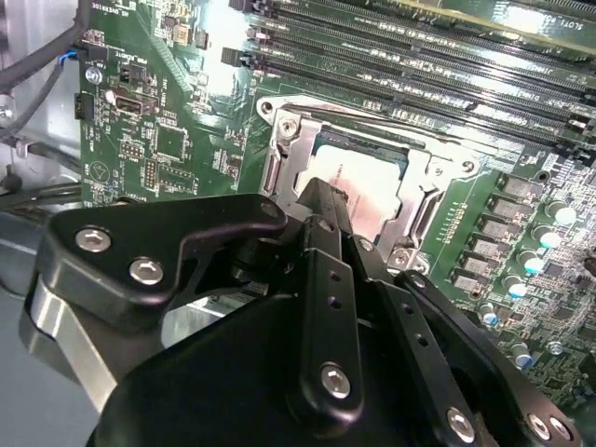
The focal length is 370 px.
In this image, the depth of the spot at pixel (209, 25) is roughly 16.1 cm.
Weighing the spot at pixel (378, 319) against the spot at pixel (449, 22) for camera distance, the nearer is the spot at pixel (378, 319).
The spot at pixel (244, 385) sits 6.4 cm from the camera.
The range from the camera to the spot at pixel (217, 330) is 7.3 cm.
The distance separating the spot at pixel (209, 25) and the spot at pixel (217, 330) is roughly 14.1 cm.
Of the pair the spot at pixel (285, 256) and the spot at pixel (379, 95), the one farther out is the spot at pixel (379, 95).
